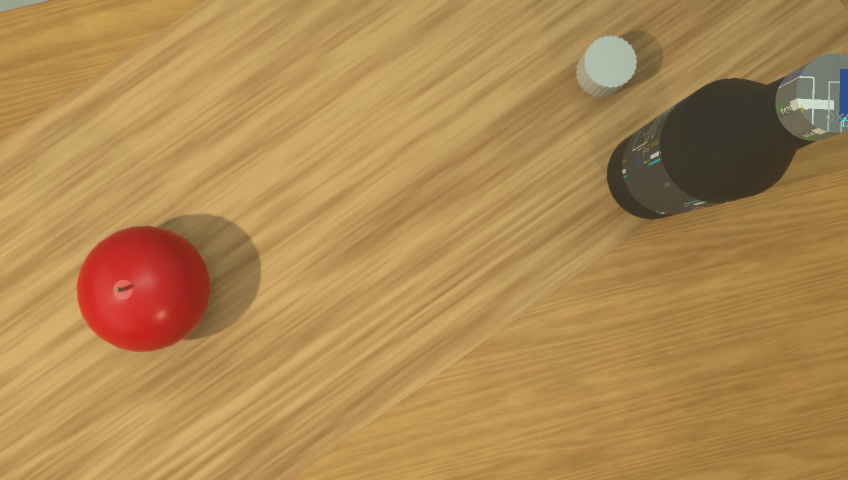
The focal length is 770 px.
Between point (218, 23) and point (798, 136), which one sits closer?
point (798, 136)

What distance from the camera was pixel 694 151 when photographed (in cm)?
36.8

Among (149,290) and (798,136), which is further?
(149,290)

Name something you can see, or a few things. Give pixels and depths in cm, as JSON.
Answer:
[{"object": "bottle", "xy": [728, 140], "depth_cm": 34.7}]

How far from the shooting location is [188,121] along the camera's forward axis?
1.702ft

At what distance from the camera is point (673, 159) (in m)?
0.387

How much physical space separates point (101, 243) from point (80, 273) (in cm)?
2.1

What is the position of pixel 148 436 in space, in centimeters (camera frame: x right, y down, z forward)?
(-18.2, 13.0, 50.9)

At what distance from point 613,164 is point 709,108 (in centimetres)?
14.3

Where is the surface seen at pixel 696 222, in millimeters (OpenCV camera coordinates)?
(183, -12, 518)

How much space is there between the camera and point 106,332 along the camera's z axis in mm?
451

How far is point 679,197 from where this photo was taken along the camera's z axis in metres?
0.416

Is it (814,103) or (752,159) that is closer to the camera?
(814,103)

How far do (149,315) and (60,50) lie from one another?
0.208m

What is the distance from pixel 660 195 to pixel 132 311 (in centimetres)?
30.9

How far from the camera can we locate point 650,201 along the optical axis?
459 mm

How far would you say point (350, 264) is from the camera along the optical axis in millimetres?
515

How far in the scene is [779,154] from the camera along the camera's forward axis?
0.334 m
